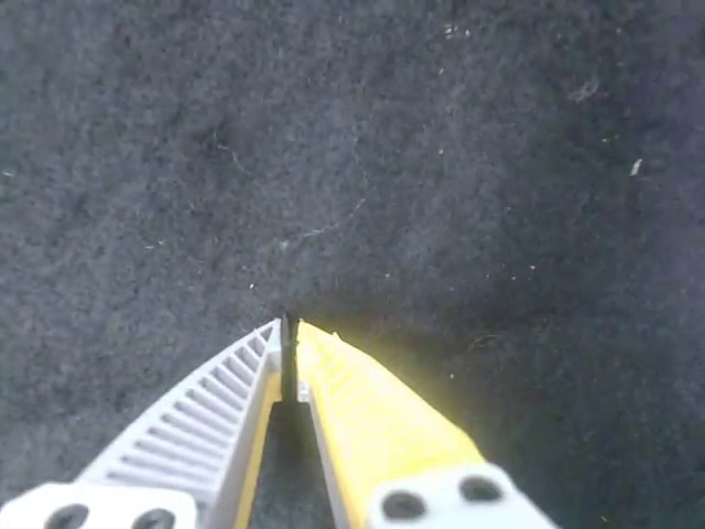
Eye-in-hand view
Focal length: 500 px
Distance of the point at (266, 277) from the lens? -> 0.131 meters
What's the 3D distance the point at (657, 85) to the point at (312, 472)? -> 0.135 meters
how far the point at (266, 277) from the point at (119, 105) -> 0.057 meters
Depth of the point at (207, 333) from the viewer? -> 0.133 meters
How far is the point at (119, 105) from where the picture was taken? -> 0.127 meters
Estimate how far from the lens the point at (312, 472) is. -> 0.135 meters
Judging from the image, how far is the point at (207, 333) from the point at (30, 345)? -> 0.047 meters
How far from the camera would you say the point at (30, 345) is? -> 0.132 meters
